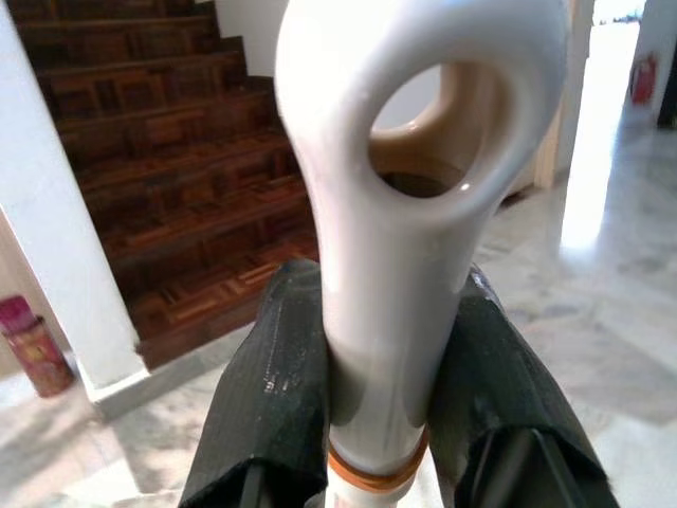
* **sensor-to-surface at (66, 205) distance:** 926 millimeters
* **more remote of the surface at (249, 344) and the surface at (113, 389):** the surface at (113, 389)
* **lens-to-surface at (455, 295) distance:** 62 millimeters
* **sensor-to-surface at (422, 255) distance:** 55 millimeters
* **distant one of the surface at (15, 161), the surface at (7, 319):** the surface at (7, 319)
